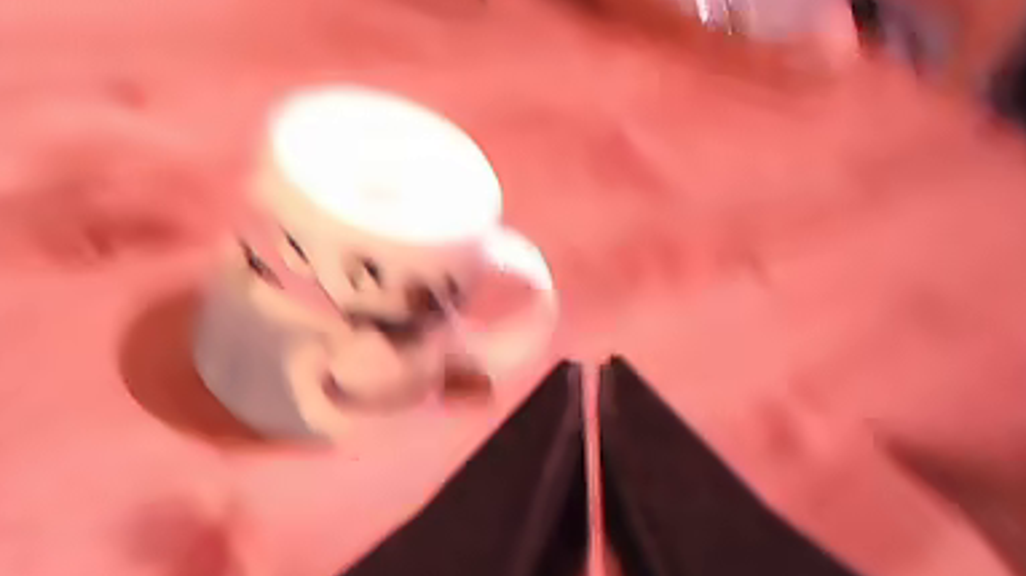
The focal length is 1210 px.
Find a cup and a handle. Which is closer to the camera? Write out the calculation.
Cup: pixel (379, 277), depth: about 35.1 cm
Handle: pixel (504, 330), depth: about 44.7 cm
Compare the depths: 35.1 < 44.7
Closer to the camera: cup
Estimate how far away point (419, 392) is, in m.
0.40
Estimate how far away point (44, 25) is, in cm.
51.6
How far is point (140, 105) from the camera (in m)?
0.49
